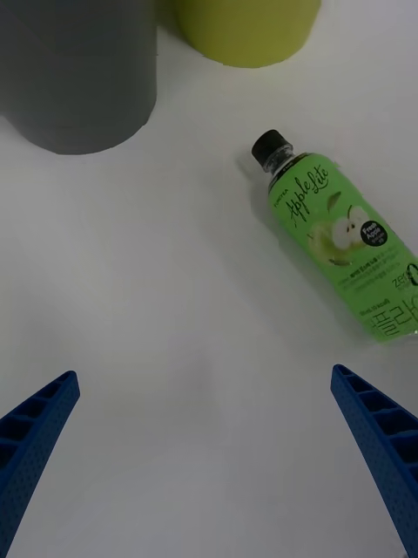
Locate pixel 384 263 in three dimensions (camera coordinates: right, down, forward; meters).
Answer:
(0.132, -0.013, 0.254)

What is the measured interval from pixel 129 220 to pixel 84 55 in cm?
13.1

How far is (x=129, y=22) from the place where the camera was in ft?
0.77

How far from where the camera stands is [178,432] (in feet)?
0.88

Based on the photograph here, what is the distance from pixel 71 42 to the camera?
0.22 metres

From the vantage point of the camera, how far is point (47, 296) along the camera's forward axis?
0.969 feet

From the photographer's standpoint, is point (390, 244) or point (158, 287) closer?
point (390, 244)

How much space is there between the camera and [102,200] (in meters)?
0.32

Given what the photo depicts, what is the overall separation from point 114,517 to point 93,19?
0.34 meters

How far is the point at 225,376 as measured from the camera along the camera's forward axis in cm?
28.2

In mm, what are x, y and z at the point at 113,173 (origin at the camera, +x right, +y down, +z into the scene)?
(-92, -105, 333)

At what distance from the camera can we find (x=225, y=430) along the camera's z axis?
0.27 m

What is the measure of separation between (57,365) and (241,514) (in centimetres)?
18.4

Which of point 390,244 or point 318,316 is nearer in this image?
point 390,244

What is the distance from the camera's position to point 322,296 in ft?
1.00

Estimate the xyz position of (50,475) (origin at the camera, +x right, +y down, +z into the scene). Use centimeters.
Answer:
(-11.9, 14.7, 25.6)

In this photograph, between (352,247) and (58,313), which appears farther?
(58,313)

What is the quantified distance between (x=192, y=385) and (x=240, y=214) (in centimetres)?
16.2

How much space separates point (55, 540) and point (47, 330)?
6.04 inches

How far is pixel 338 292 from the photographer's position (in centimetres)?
28.4

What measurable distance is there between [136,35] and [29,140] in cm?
15.7
